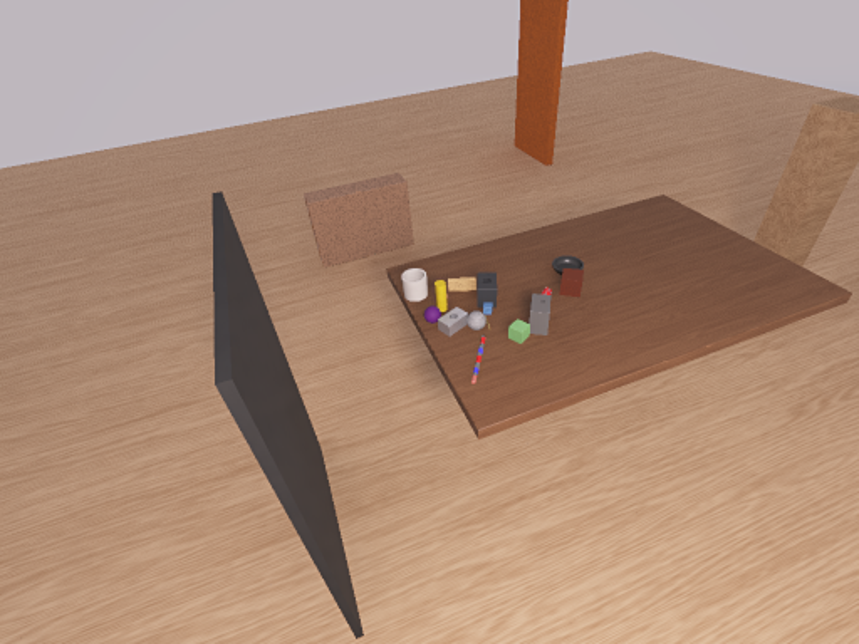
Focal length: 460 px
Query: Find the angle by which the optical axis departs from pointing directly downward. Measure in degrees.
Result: 50 deg
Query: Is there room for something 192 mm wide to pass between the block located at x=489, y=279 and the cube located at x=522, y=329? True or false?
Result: false
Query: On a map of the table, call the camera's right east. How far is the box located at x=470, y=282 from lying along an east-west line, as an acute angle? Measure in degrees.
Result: 3 deg
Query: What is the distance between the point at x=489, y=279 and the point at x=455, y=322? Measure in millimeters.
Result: 150 mm
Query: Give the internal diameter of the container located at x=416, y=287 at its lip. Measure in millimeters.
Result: 51 mm
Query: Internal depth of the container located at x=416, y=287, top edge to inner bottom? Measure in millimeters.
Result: 53 mm
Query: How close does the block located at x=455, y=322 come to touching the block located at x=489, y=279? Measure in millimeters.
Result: 56 mm
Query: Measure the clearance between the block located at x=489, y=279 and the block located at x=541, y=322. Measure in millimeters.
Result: 81 mm
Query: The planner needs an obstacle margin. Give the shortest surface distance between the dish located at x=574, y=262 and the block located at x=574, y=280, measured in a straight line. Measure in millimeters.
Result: 23 mm
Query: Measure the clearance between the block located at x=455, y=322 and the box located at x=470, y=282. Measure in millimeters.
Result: 100 mm
